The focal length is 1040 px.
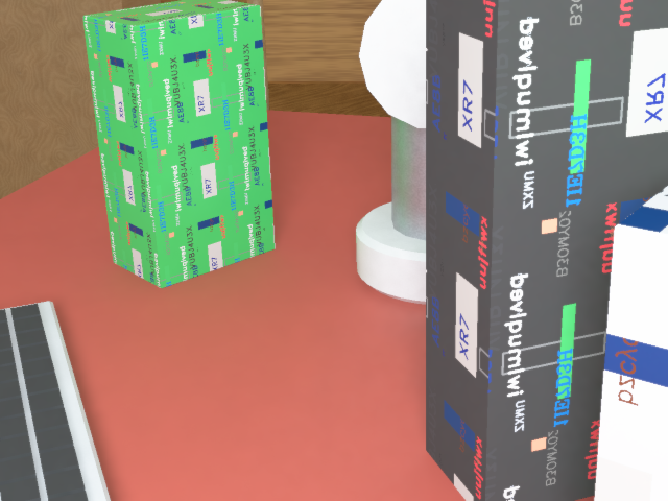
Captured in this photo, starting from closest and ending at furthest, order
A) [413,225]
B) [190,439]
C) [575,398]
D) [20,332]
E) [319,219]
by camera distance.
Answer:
[575,398], [190,439], [20,332], [413,225], [319,219]

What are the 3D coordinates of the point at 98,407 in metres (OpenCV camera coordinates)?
(-0.125, 0.083, 0.551)

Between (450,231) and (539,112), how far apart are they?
0.231 feet

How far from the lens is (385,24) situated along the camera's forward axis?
59.8 cm

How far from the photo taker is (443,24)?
16.08 inches

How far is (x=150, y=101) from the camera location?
645mm

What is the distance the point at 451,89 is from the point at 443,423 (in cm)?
15.6

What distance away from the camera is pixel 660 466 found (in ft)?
1.169

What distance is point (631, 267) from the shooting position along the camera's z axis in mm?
338

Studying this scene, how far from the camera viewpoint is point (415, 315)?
640mm

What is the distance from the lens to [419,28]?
59.5cm

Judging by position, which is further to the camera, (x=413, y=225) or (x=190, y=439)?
(x=413, y=225)

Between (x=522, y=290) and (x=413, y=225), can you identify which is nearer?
(x=522, y=290)

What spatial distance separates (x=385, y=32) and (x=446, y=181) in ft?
0.647

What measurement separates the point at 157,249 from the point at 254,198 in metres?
0.082

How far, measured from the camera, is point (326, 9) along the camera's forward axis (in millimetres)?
2148

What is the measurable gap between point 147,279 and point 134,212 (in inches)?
1.83

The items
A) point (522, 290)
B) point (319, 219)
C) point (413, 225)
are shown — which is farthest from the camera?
point (319, 219)

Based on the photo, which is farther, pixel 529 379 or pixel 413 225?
pixel 413 225

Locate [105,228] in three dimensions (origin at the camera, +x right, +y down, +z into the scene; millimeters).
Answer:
(-175, -17, 799)

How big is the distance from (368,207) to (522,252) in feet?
1.384

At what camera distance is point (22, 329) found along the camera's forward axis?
1.975 ft

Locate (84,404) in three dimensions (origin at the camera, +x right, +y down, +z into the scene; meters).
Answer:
(-0.133, 0.082, 0.554)
